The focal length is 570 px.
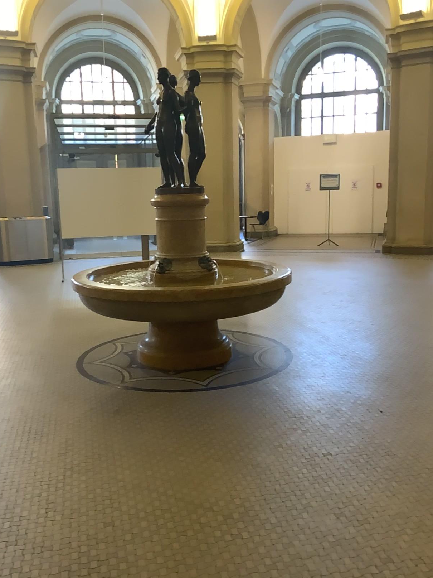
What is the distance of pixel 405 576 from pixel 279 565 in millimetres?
492

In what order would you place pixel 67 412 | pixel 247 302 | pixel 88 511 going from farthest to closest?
pixel 247 302, pixel 67 412, pixel 88 511

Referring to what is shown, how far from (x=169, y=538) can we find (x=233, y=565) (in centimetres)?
33

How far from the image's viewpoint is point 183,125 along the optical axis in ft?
15.9

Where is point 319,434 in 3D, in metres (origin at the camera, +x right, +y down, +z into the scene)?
(0.64, 0.90, 3.58)

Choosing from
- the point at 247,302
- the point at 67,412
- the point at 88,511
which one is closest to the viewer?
the point at 88,511

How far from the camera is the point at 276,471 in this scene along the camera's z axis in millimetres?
3121

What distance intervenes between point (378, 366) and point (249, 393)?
3.92 ft

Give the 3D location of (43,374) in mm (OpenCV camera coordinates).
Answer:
(-1438, 713, 4710)

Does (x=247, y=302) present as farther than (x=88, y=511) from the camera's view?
Yes

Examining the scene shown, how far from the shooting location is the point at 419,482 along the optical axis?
9.79 ft

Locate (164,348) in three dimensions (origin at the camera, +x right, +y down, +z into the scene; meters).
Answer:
(-0.45, 0.51, 4.91)

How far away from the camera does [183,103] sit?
4.82 meters

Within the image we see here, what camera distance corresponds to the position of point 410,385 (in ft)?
14.2

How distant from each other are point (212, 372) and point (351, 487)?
1.99m

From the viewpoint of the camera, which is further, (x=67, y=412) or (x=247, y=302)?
(x=247, y=302)

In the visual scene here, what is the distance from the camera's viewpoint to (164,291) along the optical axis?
14.3ft

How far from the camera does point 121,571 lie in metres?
2.33

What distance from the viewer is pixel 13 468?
3.16 m

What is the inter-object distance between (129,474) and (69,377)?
174cm

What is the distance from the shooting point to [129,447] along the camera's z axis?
3422 mm

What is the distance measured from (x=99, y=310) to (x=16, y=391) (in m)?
0.87
